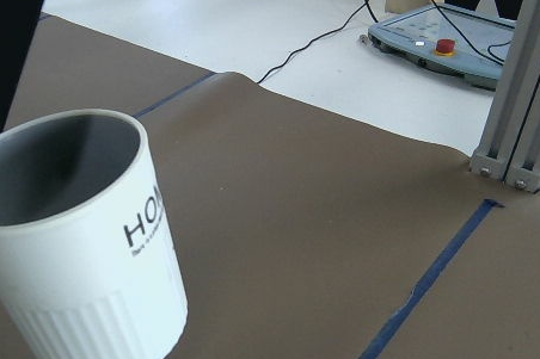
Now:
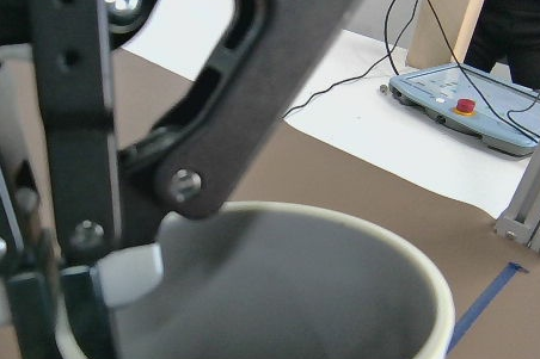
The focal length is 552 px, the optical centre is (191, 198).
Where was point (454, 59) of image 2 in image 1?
out of view
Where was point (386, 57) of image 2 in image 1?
[364, 6]
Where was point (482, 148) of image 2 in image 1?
[465, 87]
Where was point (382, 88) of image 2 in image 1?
[362, 38]
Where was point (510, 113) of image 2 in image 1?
[491, 48]
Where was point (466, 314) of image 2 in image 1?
[441, 255]
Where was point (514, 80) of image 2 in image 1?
[500, 13]
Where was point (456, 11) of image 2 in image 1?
out of view
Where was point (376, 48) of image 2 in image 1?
out of view
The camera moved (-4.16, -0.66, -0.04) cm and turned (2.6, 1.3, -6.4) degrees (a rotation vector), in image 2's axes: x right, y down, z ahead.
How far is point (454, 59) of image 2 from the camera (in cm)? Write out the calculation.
In image 1: out of view, so can't triangulate
Estimated depth ≈ 114.4 cm
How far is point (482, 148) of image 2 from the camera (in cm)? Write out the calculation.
In image 1: (465, 87)
Lens distortion: small
Without the rotation = (465, 87) rotated by (-2.6, -1.3, 6.4) degrees = (457, 144)
Shift in x = 457 - 482 = -25 px
Pixels from centre = 457 - 191 = 266 px
Depth = (focal length * move right - pixels from centre * move ahead) / shift = (552 * (-4.16) - 266 * (-0.04)) / (-25) = (-2296.32 - (-10.64)) / (-25) = -2285.68 / (-25) = 91.4 cm
